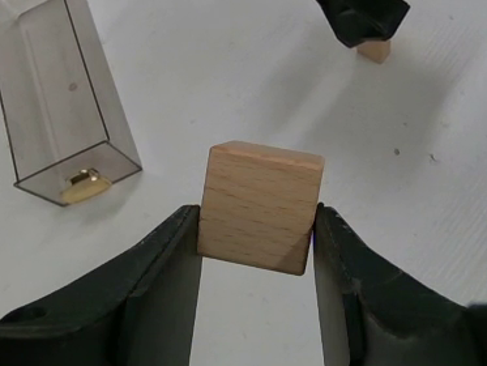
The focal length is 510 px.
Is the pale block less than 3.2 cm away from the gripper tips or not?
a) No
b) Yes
b) Yes
